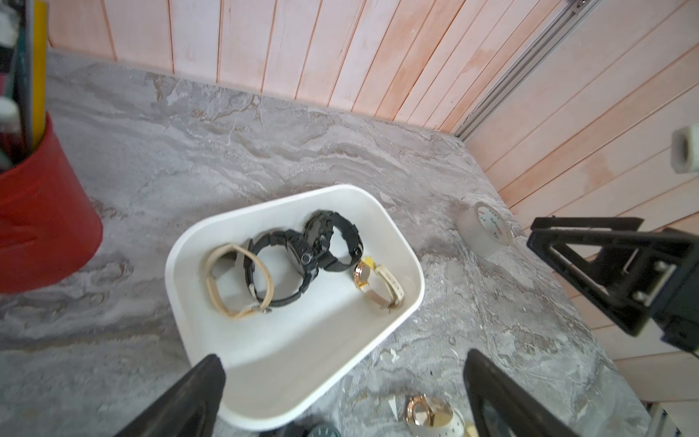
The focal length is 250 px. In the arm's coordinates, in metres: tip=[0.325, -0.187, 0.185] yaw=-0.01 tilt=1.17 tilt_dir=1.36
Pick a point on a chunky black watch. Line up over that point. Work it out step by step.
Chunky black watch: at (324, 220)
Going straight down, the gripper lands at: (265, 398)
Error right in the image ≈ 0.027 m
Error up in the image ≈ 0.156 m
Image right, in the arm's axes = (cos(yaw), sin(yaw)) = (cos(-0.01), sin(-0.01)) = (1.000, -0.010)
Image up, in the arm's axes = (-sin(yaw), cos(yaw)) = (0.010, 1.000)
Move = error right * image right + error up * image up = 0.027 * (1.000, -0.010) + 0.156 * (0.010, 1.000) = (0.029, 0.156) m
Target = tip + move = (0.325, -0.187) + (0.029, 0.156) = (0.354, -0.031) m
Distance to move = sqrt(0.029^2 + 0.156^2) = 0.159 m
Lined up before moving (within 0.02 m)? 0.159 >= 0.02, so no
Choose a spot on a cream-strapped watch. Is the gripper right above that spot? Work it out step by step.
Cream-strapped watch: at (365, 266)
Going straight down, the gripper lands at: (265, 398)
Error right in the image ≈ 0.096 m
Error up in the image ≈ 0.131 m
Image right, in the arm's axes = (cos(yaw), sin(yaw)) = (cos(-0.01), sin(-0.01)) = (1.000, -0.010)
Image up, in the arm's axes = (-sin(yaw), cos(yaw)) = (0.010, 1.000)
Move = error right * image right + error up * image up = 0.096 * (1.000, -0.010) + 0.131 * (0.010, 1.000) = (0.097, 0.130) m
Target = tip + move = (0.325, -0.187) + (0.097, 0.130) = (0.422, -0.057) m
Distance to move = sqrt(0.097^2 + 0.130^2) = 0.162 m
Lined up (within 0.02 m)? 0.162 >= 0.02, so no
